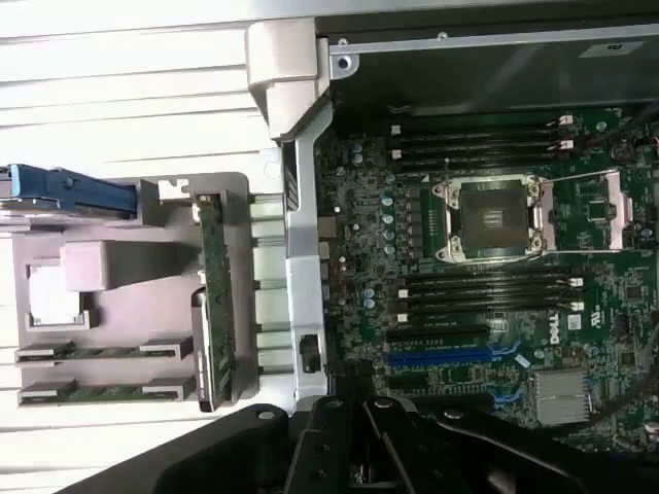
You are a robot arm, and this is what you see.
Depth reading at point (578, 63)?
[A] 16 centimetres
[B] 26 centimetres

[B]

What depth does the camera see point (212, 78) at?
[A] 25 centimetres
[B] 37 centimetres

[B]

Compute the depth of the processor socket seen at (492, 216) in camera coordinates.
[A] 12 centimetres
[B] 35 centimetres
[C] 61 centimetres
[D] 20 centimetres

[B]

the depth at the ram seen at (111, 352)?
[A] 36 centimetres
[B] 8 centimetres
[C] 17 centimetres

[A]

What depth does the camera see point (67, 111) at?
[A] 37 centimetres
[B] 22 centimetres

[A]

